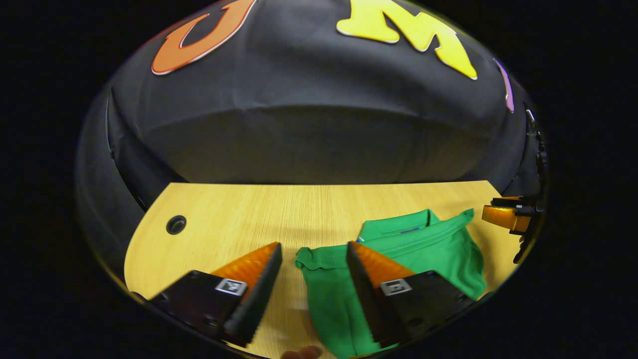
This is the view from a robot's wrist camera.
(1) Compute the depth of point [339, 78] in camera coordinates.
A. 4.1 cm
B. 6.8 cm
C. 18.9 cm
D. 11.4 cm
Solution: C. 18.9 cm
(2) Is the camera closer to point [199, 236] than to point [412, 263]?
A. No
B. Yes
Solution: A. No
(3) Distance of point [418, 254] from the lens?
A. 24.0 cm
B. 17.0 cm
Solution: B. 17.0 cm
